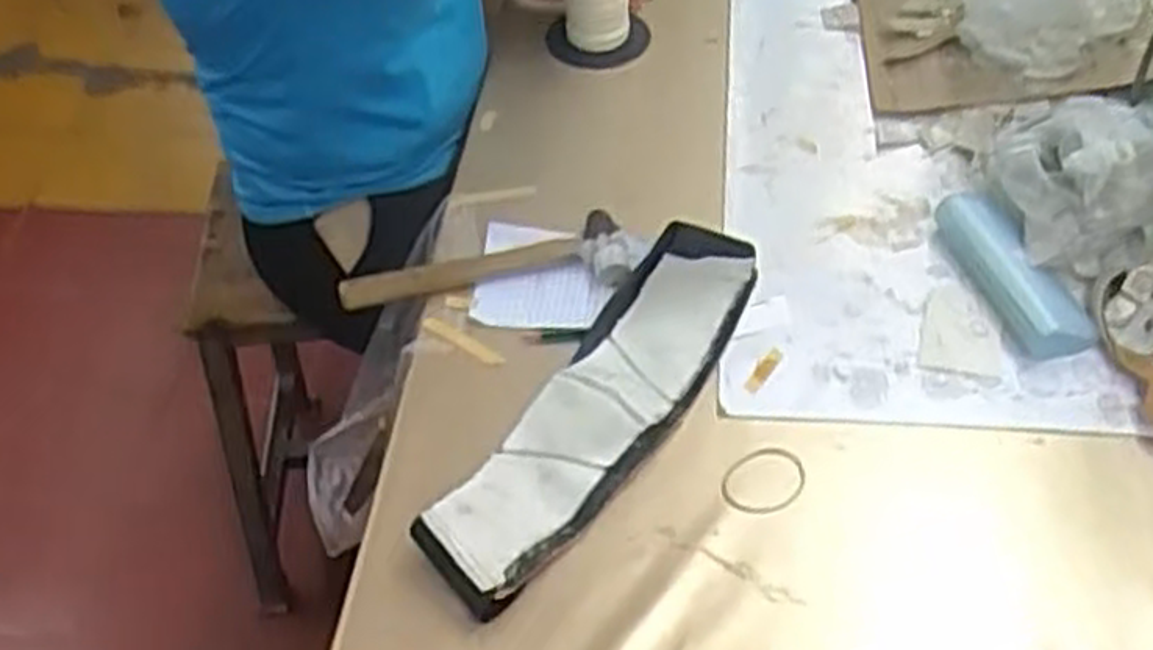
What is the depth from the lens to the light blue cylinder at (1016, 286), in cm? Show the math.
Edge pixels: (946, 196), (1073, 354)
Physical span across the view ≈ 15.0 cm
Span in the image = √((1073 - 946)² + (354 - 196)²) = 203 px
Focal length ≈ 1170 px
Distance from the camera = focal length × physical span / span in the image = 1170 × 15.0 / 203 = 86.5 cm
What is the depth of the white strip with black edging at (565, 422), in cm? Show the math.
Edge pixels: (745, 242), (449, 585)
Physical span across the view ≈ 30.6 cm
Span in the image = √((745 - 449)² + (585 - 242)²) = 453 px
Distance from the camera = focal length × physical span / span in the image = 1170 × 30.6 / 453 = 79.0 cm
